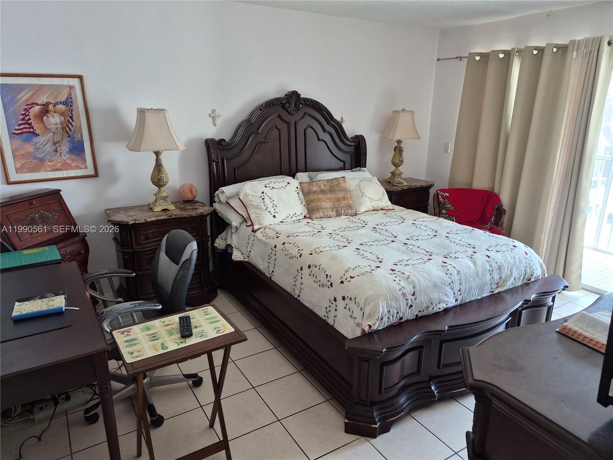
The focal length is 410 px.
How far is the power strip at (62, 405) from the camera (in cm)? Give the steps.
Endpoints: (32, 414), (93, 392)
Actual size ≈ 35.4 cm
Size in the image = √((93 - 32)² + (414 - 392)²) = 65 px
Depth = focal length · actual size / size in the image = 410 · 35.4 / 65 = 223.3 cm
